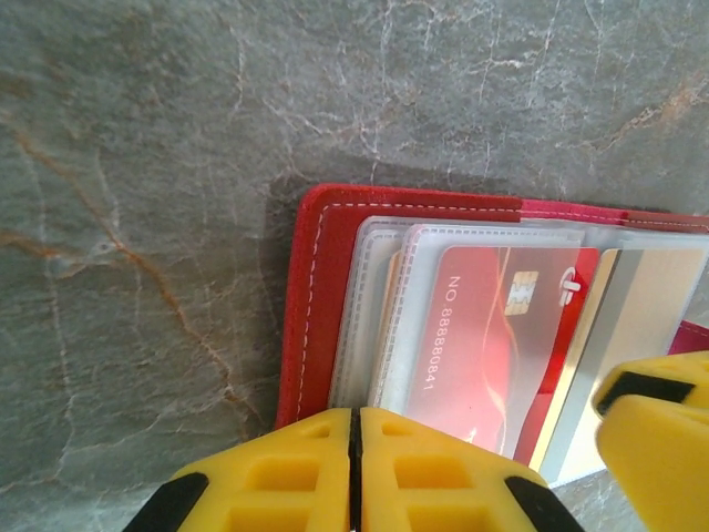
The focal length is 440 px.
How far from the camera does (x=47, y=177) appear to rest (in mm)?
60

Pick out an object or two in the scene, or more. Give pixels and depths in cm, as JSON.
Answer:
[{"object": "card holder", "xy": [305, 311], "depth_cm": 8.1}]

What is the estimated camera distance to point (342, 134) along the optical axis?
8.0cm

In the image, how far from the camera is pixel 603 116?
11.5 centimetres

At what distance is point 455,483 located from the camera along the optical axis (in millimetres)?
70

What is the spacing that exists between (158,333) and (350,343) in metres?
0.036

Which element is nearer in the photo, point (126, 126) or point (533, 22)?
point (126, 126)

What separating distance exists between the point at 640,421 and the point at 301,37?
101 millimetres

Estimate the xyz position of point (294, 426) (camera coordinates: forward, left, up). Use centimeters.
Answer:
(8.0, 1.0, -2.9)

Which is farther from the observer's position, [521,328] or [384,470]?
[521,328]

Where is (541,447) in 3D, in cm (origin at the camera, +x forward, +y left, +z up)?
(13.4, -6.0, -5.6)

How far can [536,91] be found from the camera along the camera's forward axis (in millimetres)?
100

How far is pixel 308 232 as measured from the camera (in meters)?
0.077

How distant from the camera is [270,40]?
6.9 centimetres

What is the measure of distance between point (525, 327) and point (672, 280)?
0.071m

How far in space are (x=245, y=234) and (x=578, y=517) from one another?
217 mm

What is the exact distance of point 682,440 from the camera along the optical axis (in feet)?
0.275
